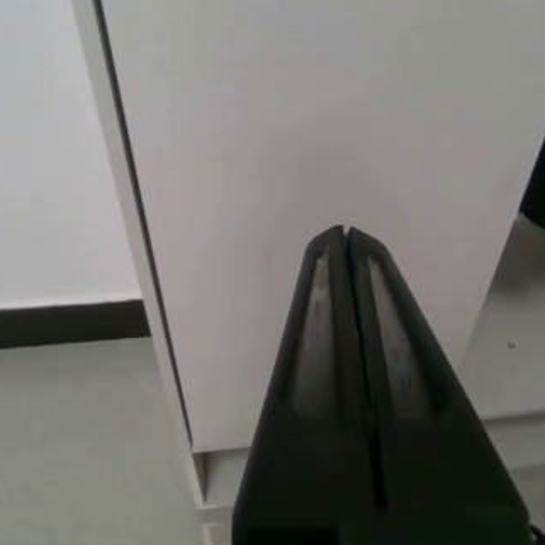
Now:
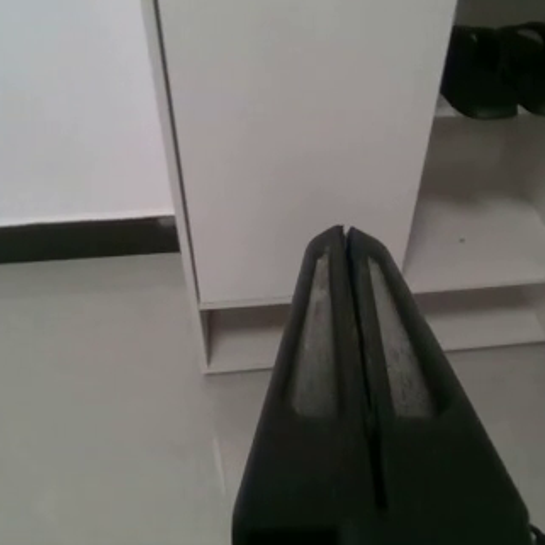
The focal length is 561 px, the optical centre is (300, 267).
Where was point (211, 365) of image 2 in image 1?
[207, 500]
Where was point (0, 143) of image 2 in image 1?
out of view
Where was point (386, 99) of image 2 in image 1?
[441, 230]
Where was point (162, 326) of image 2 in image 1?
[145, 439]
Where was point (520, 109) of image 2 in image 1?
out of view
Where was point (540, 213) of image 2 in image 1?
out of view
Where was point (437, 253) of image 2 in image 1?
[481, 366]
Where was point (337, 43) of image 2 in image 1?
[377, 167]
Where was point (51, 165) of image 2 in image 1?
[11, 246]
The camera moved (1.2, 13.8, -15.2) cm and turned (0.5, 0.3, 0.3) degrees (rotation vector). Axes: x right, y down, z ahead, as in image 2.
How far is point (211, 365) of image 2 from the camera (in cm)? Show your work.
In image 1: (207, 500)
Lens distortion: small
With the camera's turn undone = (207, 500) rotated by (-0.5, -0.3, -0.3) degrees = (205, 506)
Disparity in y = 506 − 365 = 141 px
Pixels from centre = 506 − 267 = 239 px
Depth = (focal length × move down − pixels from centre × move ahead) / disparity = (561 × 13.8 − 239 × (-15.2)) / 141 = (7741.8 − (-3632.8)) / 141 = 11374.6 / 141 = 80.7 cm
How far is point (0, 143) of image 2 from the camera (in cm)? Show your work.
In image 1: out of view, so can't triangulate
Estimated depth ≈ 82.2 cm
